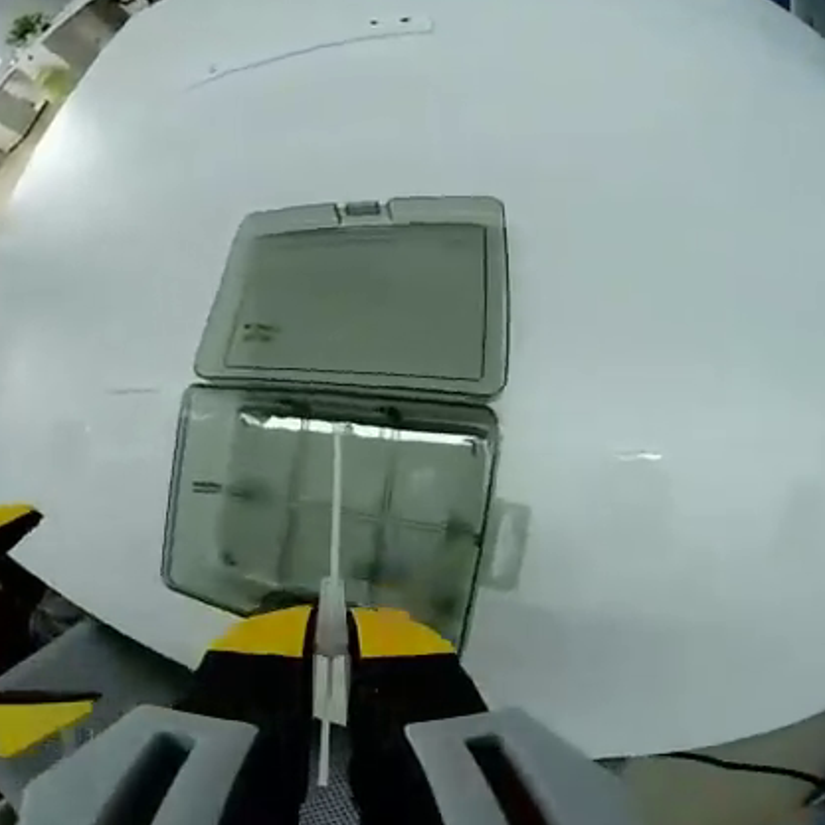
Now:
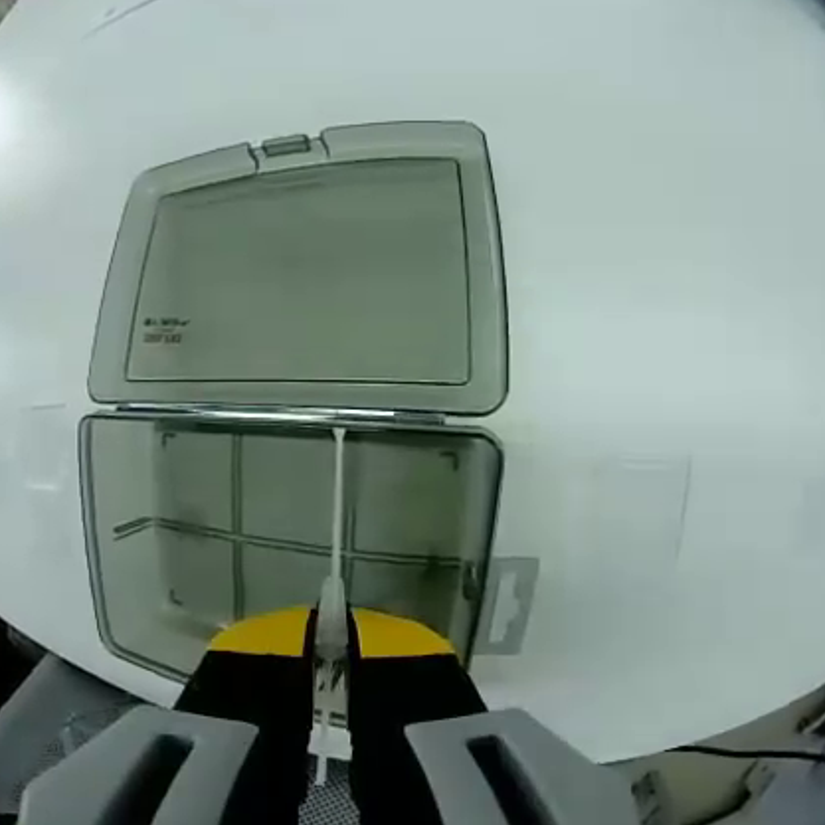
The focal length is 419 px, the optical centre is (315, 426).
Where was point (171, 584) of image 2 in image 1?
[228, 546]
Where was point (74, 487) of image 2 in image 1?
[152, 459]
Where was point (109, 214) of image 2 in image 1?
[214, 244]
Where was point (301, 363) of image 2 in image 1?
[363, 361]
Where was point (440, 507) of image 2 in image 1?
[459, 483]
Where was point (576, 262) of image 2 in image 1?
[571, 302]
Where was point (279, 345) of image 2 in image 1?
[348, 348]
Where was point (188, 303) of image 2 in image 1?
[281, 315]
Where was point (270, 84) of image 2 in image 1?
[349, 156]
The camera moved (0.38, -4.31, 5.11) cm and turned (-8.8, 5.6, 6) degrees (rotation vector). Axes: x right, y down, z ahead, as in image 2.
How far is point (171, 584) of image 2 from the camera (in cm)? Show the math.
In image 1: (228, 546)
Lens distortion: too large to triangulate
Estimated depth ≈ 20.6 cm
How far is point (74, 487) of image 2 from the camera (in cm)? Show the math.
In image 1: (152, 459)
Lens distortion: too large to triangulate
Estimated depth ≈ 22.5 cm
